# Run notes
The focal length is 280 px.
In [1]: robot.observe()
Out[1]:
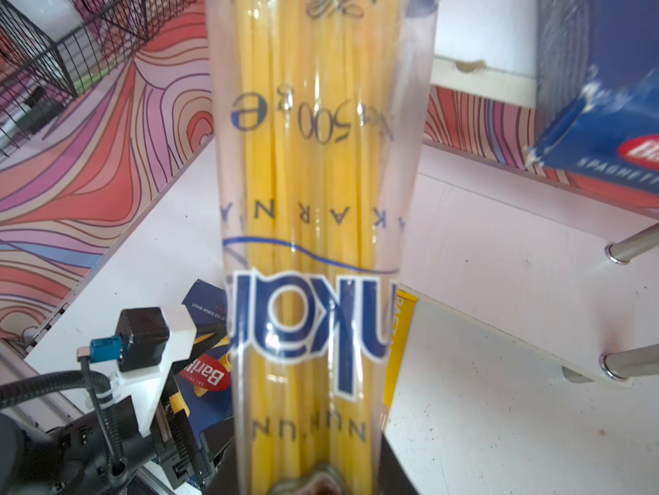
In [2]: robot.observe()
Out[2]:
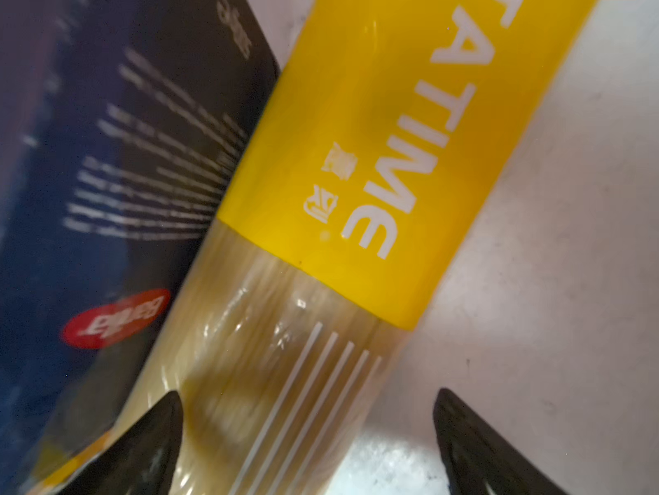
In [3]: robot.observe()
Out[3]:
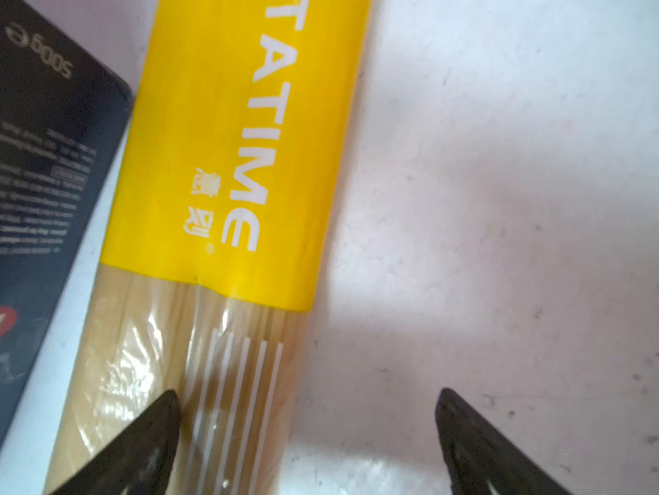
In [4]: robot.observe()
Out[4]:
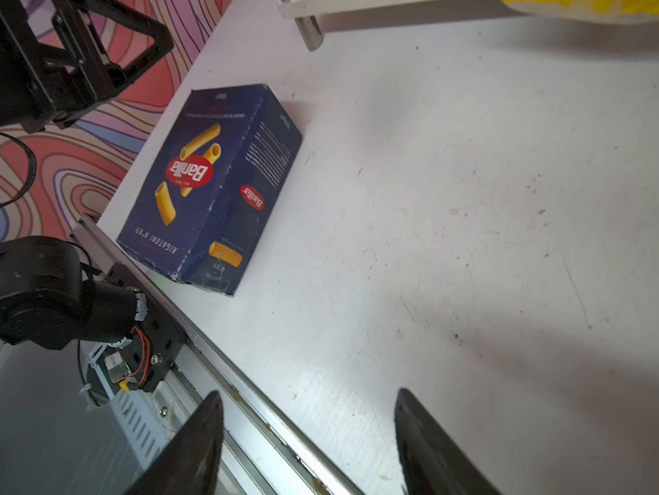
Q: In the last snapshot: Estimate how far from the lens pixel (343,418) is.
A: roughly 212 millimetres
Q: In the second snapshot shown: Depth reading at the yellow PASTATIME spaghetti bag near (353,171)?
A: roughly 86 millimetres
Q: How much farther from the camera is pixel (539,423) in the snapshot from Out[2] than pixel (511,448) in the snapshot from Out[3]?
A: 33 millimetres
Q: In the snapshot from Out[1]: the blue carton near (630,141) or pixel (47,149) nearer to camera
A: the blue carton near (630,141)
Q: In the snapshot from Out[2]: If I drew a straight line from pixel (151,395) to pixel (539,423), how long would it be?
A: roughly 139 millimetres
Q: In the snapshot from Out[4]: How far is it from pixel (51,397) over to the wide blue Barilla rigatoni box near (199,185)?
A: roughly 370 millimetres
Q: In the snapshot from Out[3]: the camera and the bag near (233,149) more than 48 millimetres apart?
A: yes
